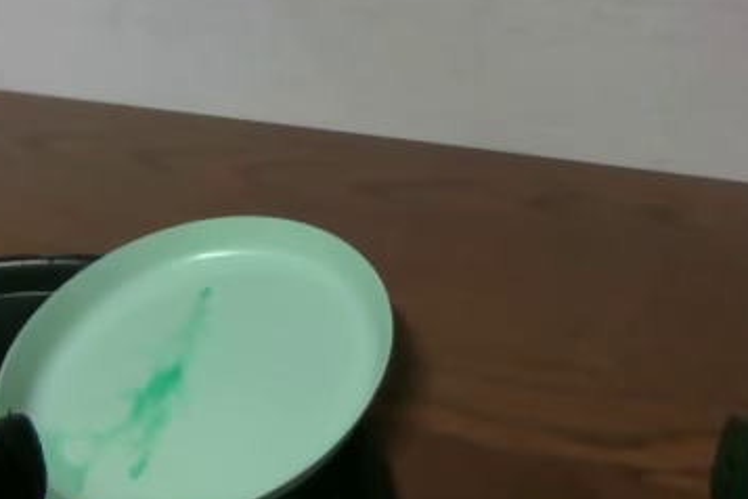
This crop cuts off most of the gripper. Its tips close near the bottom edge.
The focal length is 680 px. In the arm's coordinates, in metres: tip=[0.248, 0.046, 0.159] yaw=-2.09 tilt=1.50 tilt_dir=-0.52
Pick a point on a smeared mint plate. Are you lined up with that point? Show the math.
Smeared mint plate: pixel (208, 378)
Spot straight below the gripper: below the image
Offset right in the image ≈ -0.075 m
Offset up in the image ≈ 0.179 m
Image right, in the arm's axes = (cos(yaw), sin(yaw)) = (cos(-2.09), sin(-2.09)) = (-0.496, -0.868)
Image up, in the arm's axes = (-sin(yaw), cos(yaw)) = (0.868, -0.496)
Move = offset right × image right + offset up × image up = -0.075 × (-0.496, -0.868) + 0.179 × (0.868, -0.496) = (0.193, -0.024) m
Target = tip + move = (0.248, 0.046) + (0.193, -0.024) = (0.441, 0.022) m
Length of the move = √(0.193² + (-0.024)²) = 0.194 m
Lined up (within 0.02 m)? 0.194 ≥ 0.02, so no
